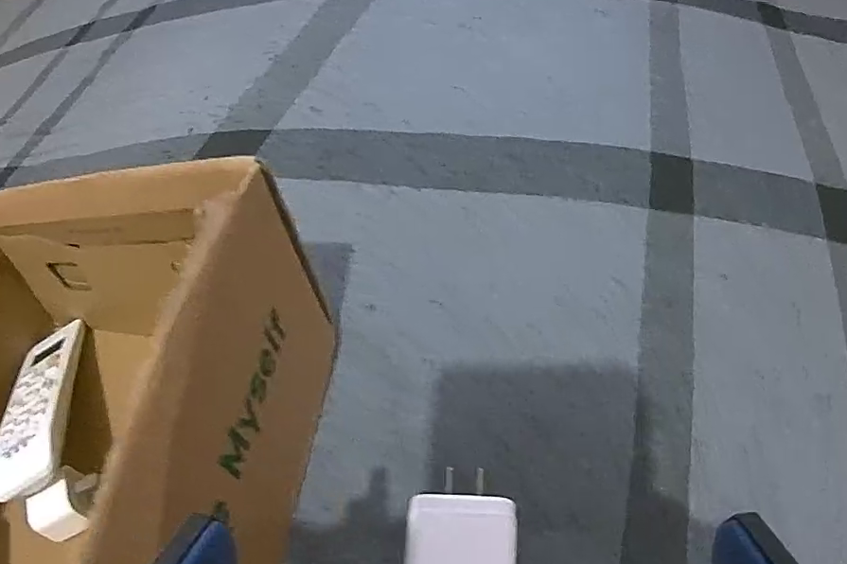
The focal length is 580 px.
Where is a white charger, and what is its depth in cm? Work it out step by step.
Position in the image: (459, 537)
Edges: (405, 545), (515, 550)
Apparent size = sqrt((515 - 405)^2 + (550 - 545)^2) = 110 px
Physical size: about 4.2 cm
Depth = focal length * physical size / apparent size = 580 * 4.2 / 110 = 22.1 cm
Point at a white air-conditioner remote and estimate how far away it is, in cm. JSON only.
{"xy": [27, 439], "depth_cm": 21.3}
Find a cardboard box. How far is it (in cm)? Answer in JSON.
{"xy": [196, 366], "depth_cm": 16.3}
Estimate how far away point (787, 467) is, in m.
0.235
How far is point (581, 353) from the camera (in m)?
0.275
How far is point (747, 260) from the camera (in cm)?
30.0
